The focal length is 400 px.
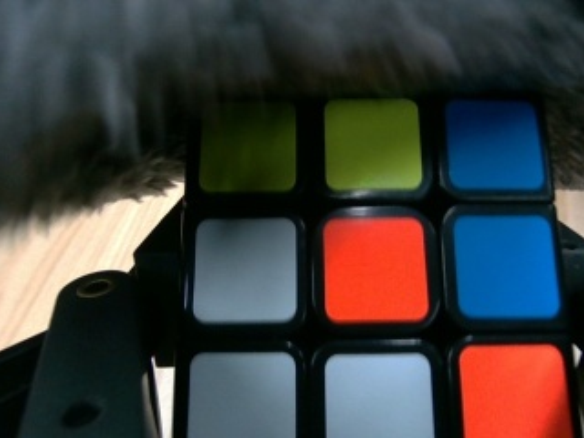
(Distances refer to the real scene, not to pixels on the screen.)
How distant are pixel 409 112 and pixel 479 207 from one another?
0.020m

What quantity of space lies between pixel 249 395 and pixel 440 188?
0.155 feet

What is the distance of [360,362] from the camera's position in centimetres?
6.4

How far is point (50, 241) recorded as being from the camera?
0.773ft

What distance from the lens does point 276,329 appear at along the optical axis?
66mm

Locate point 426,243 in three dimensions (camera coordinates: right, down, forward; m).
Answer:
(0.023, 0.004, 0.066)

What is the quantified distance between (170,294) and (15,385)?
27 mm

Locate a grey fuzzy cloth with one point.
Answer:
[300, 75]

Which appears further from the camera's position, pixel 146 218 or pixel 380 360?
pixel 146 218

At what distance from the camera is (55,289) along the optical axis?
0.712 feet

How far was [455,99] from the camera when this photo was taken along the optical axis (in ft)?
0.223

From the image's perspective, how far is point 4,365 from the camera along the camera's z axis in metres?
0.068

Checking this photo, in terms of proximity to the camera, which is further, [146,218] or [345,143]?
[146,218]

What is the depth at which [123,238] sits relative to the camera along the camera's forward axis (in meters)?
0.226

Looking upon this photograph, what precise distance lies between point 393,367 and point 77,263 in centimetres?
20.7

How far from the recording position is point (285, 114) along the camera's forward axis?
0.069 metres

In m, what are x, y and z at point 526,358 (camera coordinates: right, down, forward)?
(0.038, 0.023, 0.061)
